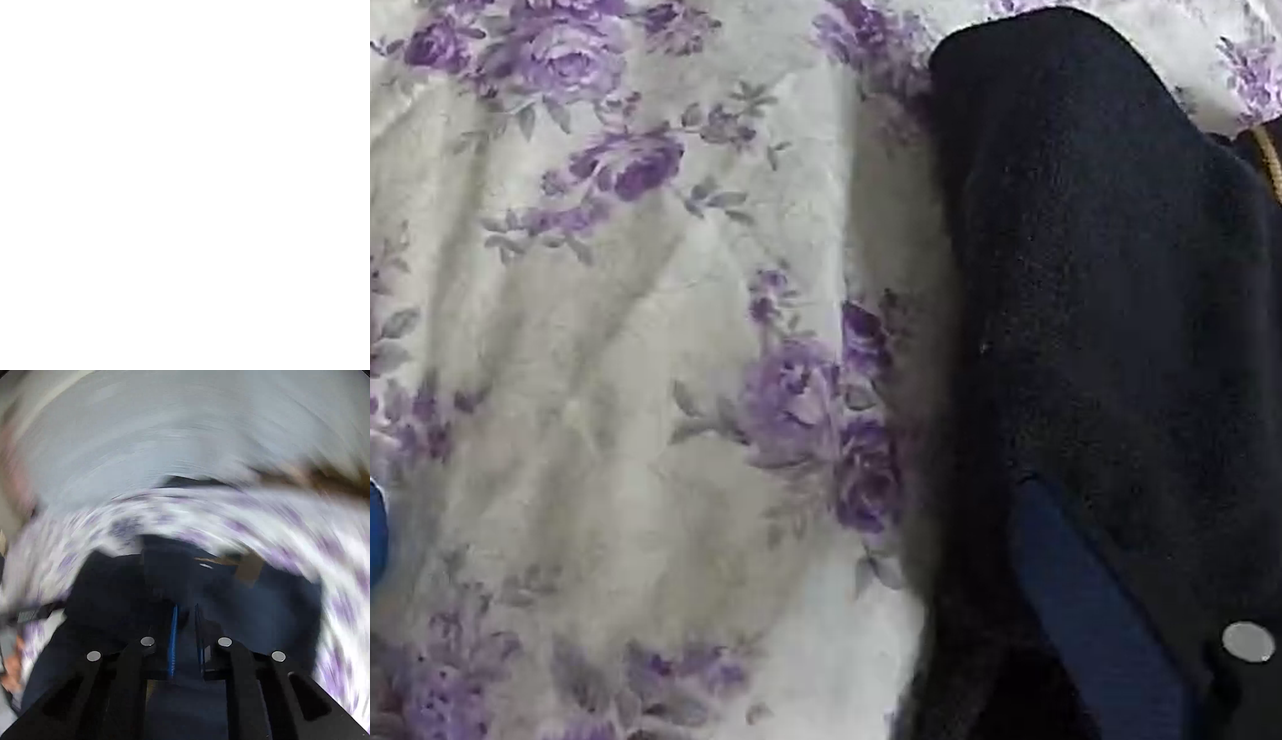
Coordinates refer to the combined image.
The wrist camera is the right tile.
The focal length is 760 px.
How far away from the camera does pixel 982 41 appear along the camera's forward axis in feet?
0.533

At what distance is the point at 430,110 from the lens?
0.132 meters

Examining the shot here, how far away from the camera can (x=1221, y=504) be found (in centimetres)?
13.3

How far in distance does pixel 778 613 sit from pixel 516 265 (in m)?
0.071

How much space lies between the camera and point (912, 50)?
0.625 feet

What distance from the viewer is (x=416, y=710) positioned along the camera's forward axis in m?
0.085

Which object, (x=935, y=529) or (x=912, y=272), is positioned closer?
(x=935, y=529)

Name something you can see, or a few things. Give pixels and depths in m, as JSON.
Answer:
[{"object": "floral bedspread", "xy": [460, 79], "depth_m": 0.137}, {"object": "navy cardigan", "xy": [1199, 351], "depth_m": 0.147}]

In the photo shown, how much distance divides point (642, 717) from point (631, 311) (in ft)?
0.211

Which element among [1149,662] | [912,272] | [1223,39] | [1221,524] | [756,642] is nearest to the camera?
[1149,662]

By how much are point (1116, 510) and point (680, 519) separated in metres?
0.073

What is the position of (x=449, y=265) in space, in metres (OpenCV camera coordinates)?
(-0.063, -0.017, 0.116)

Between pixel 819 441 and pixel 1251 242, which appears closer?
pixel 819 441

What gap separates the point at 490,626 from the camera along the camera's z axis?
9.3cm

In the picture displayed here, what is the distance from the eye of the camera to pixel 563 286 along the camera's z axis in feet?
0.394

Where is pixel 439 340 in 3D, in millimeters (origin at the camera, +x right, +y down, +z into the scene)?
(-61, -4, 110)

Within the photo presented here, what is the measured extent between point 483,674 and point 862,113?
0.453ft

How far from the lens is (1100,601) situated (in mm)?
96
